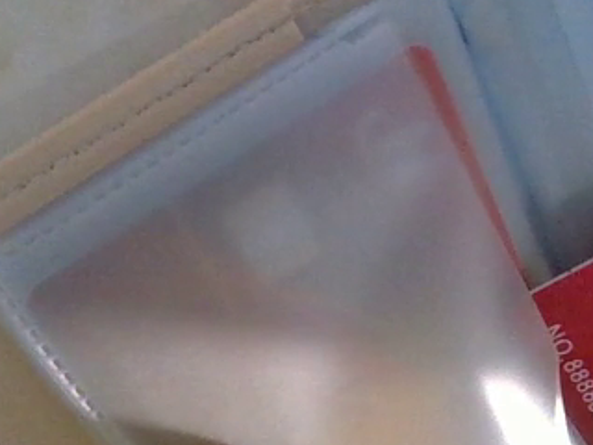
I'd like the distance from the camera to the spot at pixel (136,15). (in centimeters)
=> 8.3
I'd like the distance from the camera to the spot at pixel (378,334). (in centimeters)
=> 9.2
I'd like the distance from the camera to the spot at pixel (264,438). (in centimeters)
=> 9.1
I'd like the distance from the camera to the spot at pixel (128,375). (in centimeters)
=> 8.6
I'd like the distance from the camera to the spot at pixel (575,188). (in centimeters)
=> 9.8
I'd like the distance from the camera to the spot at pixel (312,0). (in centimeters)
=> 8.8
